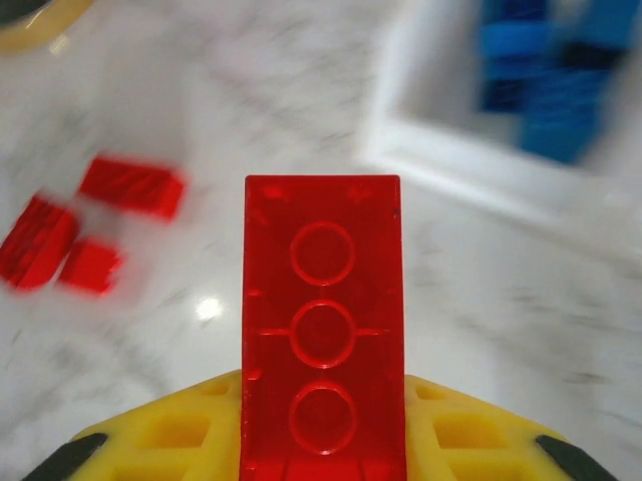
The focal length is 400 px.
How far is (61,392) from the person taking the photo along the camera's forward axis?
0.24m

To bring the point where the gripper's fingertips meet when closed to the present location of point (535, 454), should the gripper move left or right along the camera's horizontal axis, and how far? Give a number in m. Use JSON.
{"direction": "right", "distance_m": 0.031}

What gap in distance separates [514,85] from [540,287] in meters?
0.11

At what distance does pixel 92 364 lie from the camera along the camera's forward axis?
0.24 meters

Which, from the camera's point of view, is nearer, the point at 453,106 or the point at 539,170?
the point at 539,170

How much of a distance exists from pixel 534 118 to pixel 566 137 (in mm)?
18

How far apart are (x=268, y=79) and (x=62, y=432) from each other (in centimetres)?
26.0

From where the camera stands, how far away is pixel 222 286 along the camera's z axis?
0.24 meters

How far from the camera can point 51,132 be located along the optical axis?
1.006 ft

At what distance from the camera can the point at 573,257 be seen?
205mm

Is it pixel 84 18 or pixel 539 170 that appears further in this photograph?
pixel 84 18

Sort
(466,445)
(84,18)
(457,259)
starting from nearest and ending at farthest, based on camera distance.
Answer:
(466,445)
(457,259)
(84,18)

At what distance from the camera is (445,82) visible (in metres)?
0.25

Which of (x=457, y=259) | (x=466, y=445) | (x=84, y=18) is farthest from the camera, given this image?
(x=84, y=18)

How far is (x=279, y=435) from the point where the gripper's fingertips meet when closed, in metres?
0.03

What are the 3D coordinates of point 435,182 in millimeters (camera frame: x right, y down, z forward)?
(58, -31, 200)

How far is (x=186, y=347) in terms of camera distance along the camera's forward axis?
23.2 cm

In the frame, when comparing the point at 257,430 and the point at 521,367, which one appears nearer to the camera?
the point at 257,430

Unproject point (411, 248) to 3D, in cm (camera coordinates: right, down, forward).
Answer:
(5.1, 0.2, 22.3)

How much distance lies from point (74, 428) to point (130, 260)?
4.10 inches

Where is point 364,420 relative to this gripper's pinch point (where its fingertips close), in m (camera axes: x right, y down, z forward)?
(0.007, -0.004, -0.022)

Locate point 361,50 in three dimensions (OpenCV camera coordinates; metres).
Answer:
(0.028, -0.133, 0.270)

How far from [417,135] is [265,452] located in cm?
16.6

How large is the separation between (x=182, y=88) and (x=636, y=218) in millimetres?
289

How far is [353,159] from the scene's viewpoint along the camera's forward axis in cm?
24.7

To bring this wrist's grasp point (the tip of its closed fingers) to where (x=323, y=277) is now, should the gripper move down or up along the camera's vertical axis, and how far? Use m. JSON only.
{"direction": "up", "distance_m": 0.030}

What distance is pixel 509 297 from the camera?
205mm
